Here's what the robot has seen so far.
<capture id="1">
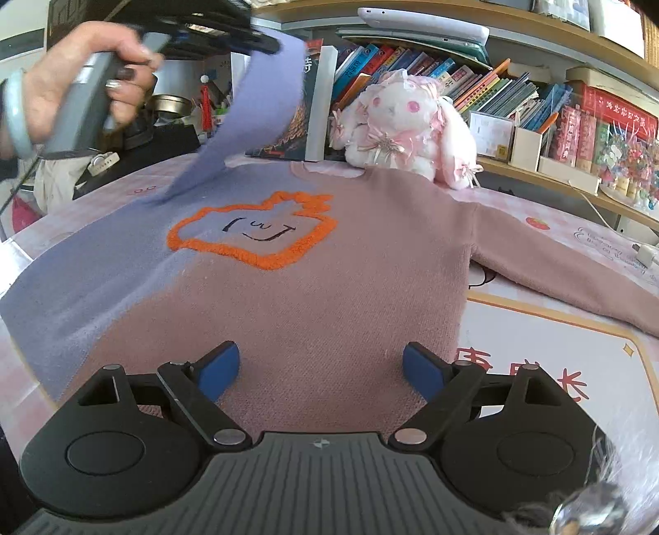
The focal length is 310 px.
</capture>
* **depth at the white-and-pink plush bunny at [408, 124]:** 0.39 m
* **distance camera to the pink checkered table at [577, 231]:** 0.32 m
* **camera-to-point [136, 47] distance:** 0.16 m
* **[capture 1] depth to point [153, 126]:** 0.63 m
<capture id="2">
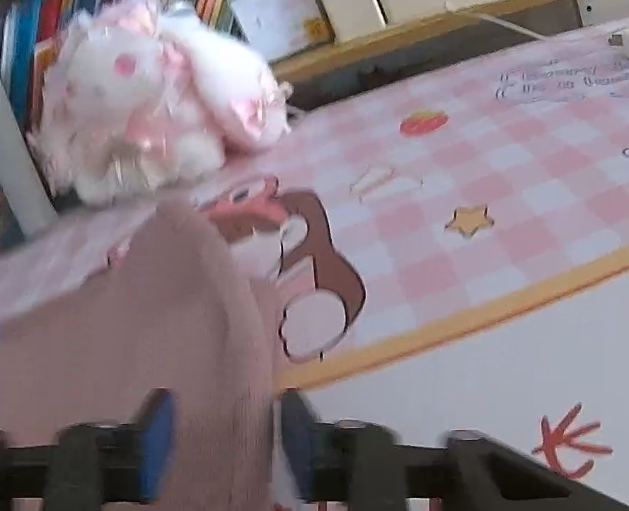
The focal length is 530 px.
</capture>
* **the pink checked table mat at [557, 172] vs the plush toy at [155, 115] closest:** The pink checked table mat
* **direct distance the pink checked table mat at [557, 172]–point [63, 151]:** 0.41 m
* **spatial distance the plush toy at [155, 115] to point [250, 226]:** 0.14 m
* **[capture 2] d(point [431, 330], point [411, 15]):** 0.37 m
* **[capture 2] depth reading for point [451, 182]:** 0.30 m
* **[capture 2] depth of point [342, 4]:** 0.47 m
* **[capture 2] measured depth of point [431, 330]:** 0.21 m
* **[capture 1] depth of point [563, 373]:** 0.14 m
